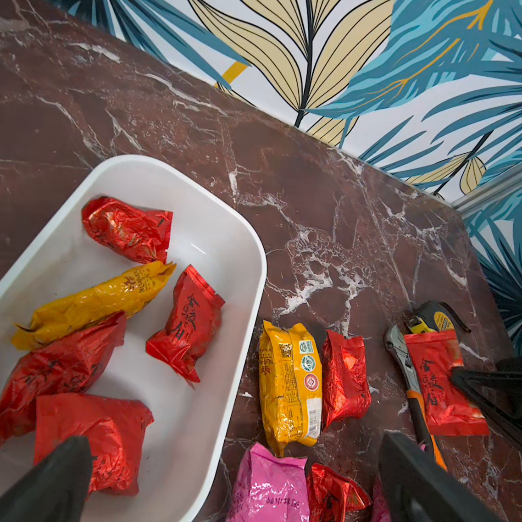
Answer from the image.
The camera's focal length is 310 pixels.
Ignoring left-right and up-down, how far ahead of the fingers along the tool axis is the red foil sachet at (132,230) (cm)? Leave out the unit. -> 19.6
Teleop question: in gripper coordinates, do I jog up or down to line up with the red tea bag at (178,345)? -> down
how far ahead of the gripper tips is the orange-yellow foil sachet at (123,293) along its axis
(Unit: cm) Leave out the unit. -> 12.2
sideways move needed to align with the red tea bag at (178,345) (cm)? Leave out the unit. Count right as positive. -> -4.3
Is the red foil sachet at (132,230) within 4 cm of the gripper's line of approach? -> No
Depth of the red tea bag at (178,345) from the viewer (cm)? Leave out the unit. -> 23.9
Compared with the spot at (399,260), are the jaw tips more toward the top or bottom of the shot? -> Bottom
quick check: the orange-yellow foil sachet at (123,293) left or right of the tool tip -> left
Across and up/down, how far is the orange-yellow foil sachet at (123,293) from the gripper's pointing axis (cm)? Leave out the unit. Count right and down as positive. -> -7.7, 2.1
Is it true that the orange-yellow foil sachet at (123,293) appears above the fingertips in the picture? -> Yes
